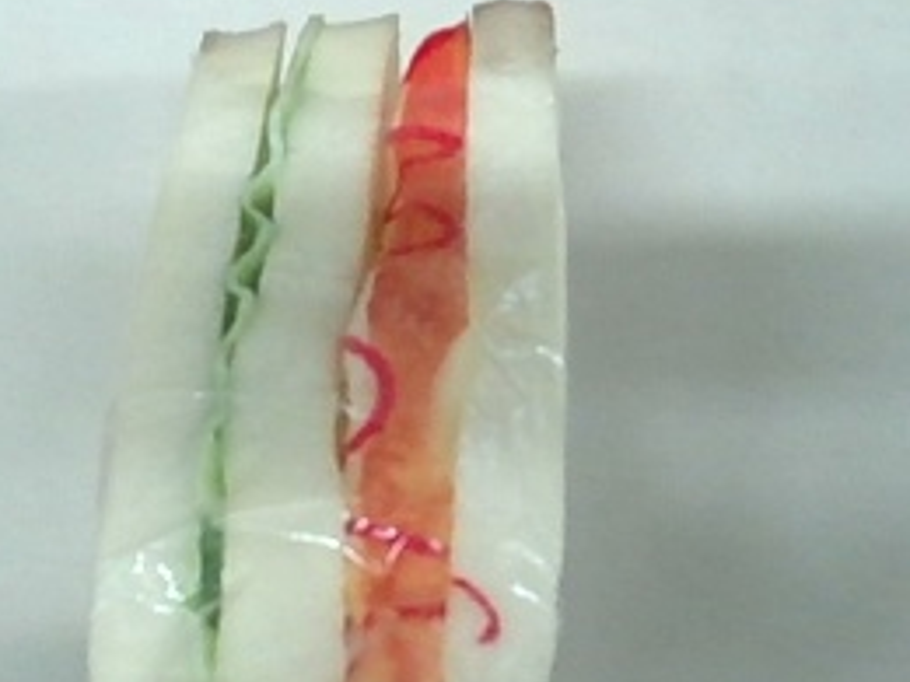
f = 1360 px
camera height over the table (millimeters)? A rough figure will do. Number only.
246

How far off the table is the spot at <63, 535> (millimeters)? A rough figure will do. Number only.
0

